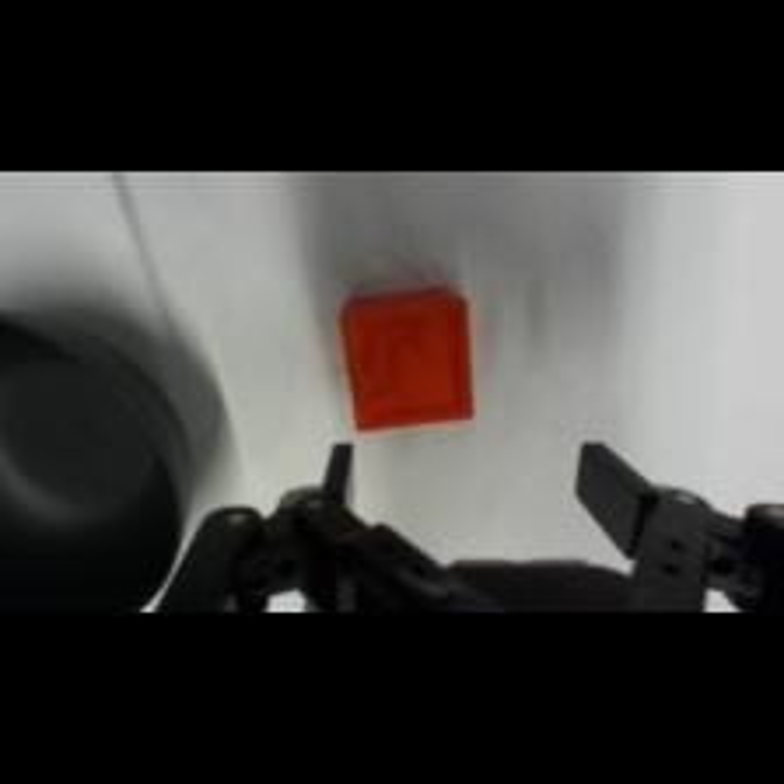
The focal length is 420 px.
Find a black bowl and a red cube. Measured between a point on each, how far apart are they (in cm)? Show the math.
Black bowl: at (96, 460), depth ~ 24.9 cm
Red cube: at (407, 358), depth ~ 18.2 cm
Offset across the image ~ 18.9 cm
Depth offset = 24.9 - 18.2 = 6.7 cm
Straight-line distance = sqrt(offset across the image**2 + depth offset**2) = sqrt(18.9**2 + 6.7**2) = 20.1 cm
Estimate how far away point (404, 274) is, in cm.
21.9
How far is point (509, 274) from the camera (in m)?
0.220
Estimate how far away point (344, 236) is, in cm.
21.3
